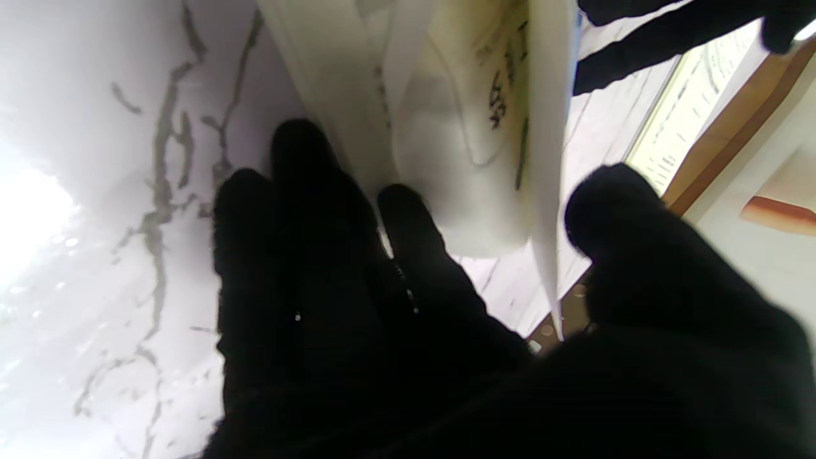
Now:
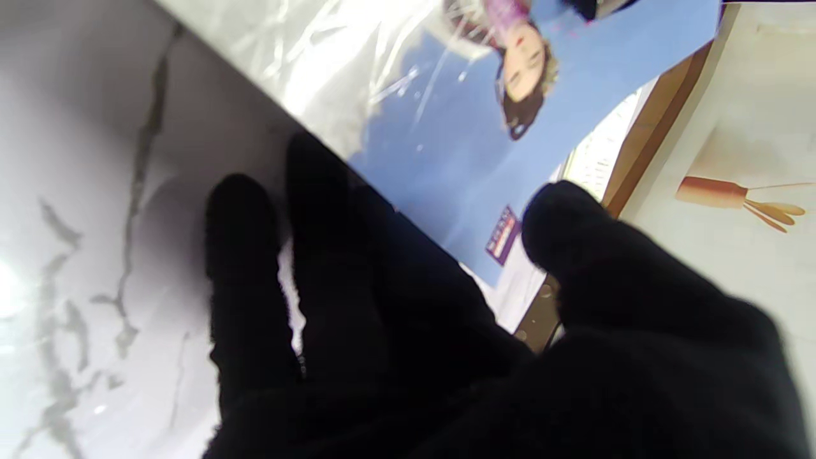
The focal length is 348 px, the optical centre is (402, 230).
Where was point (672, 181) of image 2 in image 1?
[740, 198]
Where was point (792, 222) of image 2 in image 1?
out of view
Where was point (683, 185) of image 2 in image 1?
[751, 204]
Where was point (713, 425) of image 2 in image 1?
on the gripper
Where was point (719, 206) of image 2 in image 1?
[788, 232]
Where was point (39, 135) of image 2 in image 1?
out of view
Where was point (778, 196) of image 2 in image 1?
out of view
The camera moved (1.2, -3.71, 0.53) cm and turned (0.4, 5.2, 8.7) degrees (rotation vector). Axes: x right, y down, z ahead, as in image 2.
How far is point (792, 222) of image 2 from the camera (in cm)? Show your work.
In image 1: out of view, so can't triangulate
Estimated depth ≈ 46.0 cm
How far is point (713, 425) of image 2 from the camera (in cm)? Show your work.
In image 1: it moves with the camera, so can't triangulate
Estimated depth ≈ 4.4 cm
